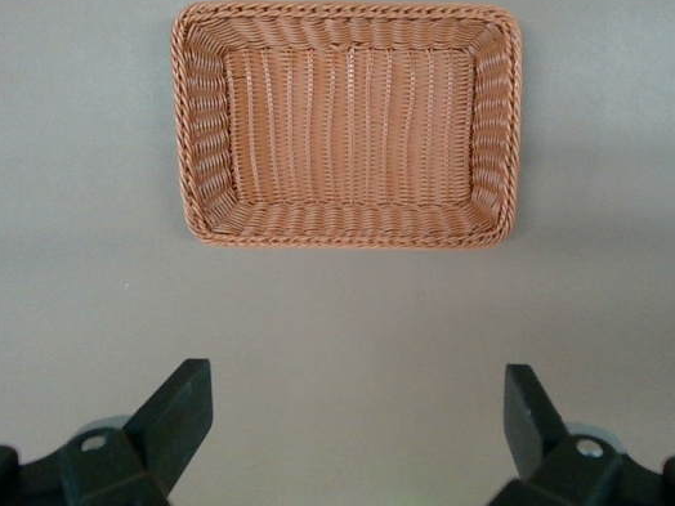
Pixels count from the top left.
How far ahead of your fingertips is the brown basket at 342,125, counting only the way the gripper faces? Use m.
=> 0.407 m
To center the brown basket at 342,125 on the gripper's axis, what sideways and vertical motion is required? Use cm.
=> left: 4.5 cm, up: 11.3 cm
